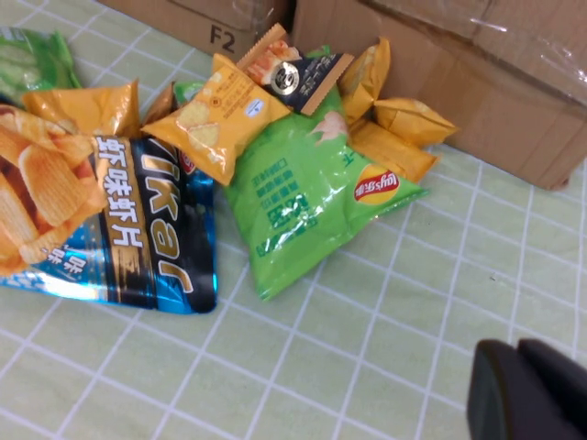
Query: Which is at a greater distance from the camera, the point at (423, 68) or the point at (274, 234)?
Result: The point at (423, 68).
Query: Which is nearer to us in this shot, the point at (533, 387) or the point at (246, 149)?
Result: The closer one is the point at (533, 387).
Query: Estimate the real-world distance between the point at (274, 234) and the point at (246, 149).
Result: Around 6.8 centimeters.
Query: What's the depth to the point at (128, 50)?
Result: 51.6 centimeters, roughly.
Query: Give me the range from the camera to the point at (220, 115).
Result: Roughly 38.4 centimeters from the viewpoint.
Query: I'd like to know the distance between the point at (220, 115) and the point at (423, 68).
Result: Somewhere around 19.1 centimeters.
